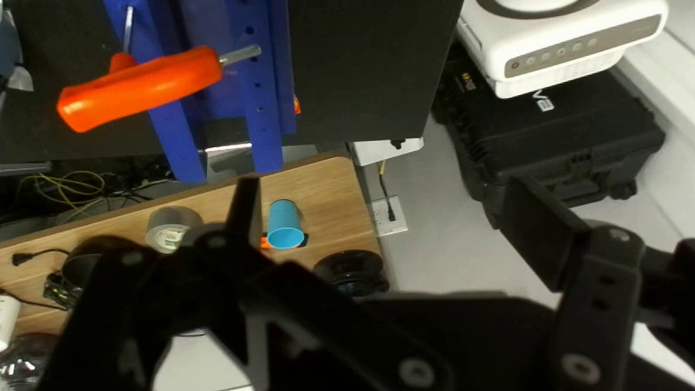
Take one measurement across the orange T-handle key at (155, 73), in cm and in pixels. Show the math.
Physical span ≈ 7.4 cm
Opposite edges: (56, 109), (216, 52)
Apparent span = √((216 - 56)² + (109 - 52)²) = 170 px
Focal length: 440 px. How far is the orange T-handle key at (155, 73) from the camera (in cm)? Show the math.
Depth = focal length × physical span / apparent span = 440 × 7.4 / 170 = 19.2 cm
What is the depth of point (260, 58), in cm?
29.5
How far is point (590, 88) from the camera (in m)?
1.175
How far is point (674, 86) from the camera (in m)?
1.027
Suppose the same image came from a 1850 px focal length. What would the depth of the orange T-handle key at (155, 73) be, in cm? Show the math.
Depth = focal length × physical span / apparent span = 1850 × 7.4 / 170 = 80.5 cm
